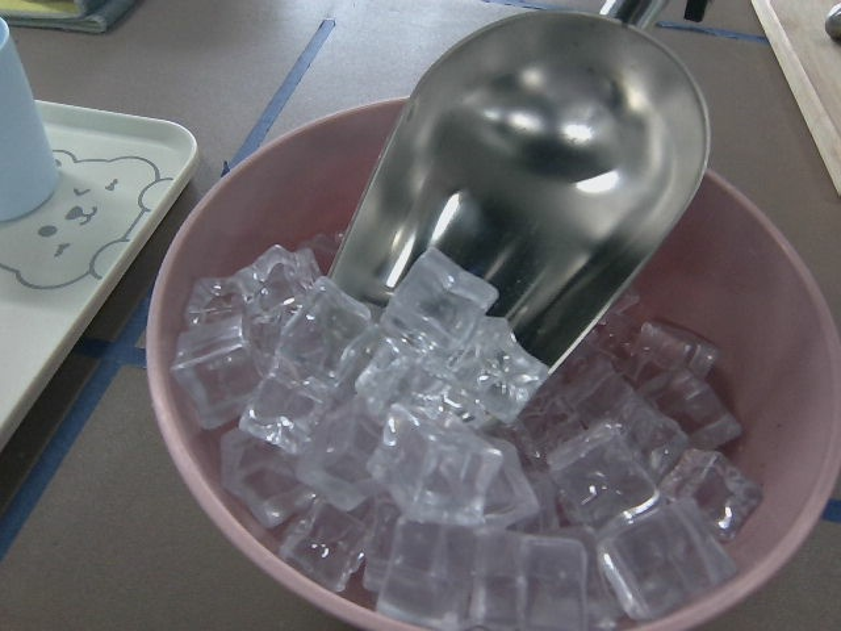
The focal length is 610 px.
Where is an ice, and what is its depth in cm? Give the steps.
Pixel: (661, 558)
Opposite edges: (611, 584), (708, 531)
Size in pixels = sqrt((708 - 611)**2 + (584 - 531)**2) = 111 px
True size ~ 2.9 cm
Distance from the camera = focal length * true size / size in pixels = 610 * 2.9 / 111 = 15.9 cm
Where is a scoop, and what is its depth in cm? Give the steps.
Pixel: (544, 157)
Opposite edges: (405, 107), (667, 233)
Size in pixels = sqrt((667 - 405)**2 + (233 - 107)**2) = 291 px
True size ~ 9.6 cm
Distance from the camera = focal length * true size / size in pixels = 610 * 9.6 / 291 = 20.1 cm
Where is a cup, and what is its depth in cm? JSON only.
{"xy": [28, 163], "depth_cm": 31.2}
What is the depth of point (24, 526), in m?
0.228
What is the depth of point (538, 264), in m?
0.199
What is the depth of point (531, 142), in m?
0.201
